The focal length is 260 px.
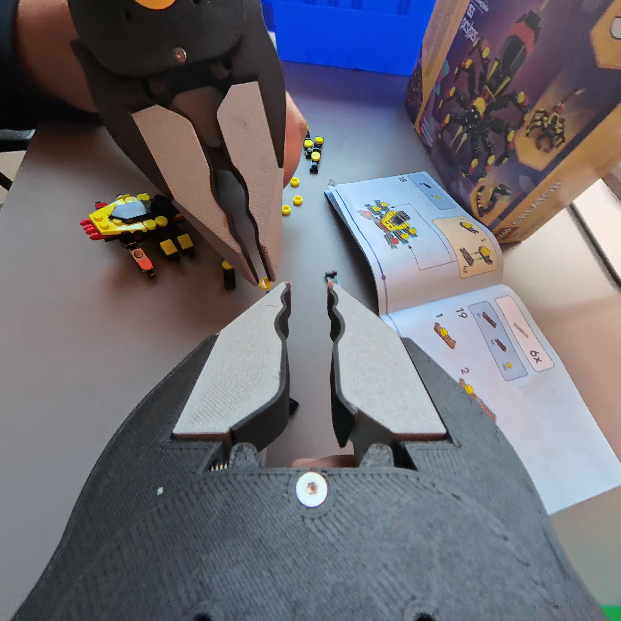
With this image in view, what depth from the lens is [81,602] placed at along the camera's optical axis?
0.037m

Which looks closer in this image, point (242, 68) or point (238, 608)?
point (238, 608)

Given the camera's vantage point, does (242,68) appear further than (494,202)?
No

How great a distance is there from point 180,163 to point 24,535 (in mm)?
203

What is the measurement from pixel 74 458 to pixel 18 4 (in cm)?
28.1

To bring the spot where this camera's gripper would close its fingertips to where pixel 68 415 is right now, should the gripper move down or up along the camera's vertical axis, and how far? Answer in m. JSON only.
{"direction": "down", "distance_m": 0.076}

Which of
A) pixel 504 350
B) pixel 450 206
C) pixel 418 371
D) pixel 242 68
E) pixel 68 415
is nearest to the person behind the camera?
pixel 418 371

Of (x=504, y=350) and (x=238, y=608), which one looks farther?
(x=504, y=350)

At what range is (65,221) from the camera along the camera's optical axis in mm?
209

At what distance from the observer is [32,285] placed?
0.185 meters

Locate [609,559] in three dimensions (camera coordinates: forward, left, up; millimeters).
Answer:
(136, -157, -130)

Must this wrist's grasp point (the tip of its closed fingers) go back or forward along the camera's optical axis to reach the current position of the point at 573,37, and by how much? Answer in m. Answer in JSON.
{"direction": "back", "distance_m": 0.021}

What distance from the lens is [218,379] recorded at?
3.06 inches

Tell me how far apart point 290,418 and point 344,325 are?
8.6cm

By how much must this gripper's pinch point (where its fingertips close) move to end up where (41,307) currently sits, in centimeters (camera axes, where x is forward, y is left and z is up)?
(2.6, 18.4, -1.2)

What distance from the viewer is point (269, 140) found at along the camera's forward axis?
0.139 meters

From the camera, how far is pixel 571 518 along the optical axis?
143 mm

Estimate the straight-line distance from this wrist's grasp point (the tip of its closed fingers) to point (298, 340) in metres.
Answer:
0.043

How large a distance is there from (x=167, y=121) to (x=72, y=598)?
0.168m

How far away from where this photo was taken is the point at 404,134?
0.270 meters

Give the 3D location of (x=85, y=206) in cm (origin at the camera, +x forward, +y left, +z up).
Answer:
(21.5, 18.6, 8.6)

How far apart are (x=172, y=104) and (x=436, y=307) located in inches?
8.15

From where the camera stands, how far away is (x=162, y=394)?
73mm

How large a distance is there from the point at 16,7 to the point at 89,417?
26.1 centimetres

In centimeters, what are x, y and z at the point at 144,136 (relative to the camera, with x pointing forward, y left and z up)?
(12.9, 8.2, 8.6)

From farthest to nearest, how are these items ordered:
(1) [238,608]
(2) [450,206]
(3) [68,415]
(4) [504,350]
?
1. (2) [450,206]
2. (4) [504,350]
3. (3) [68,415]
4. (1) [238,608]

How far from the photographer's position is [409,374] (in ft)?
0.262
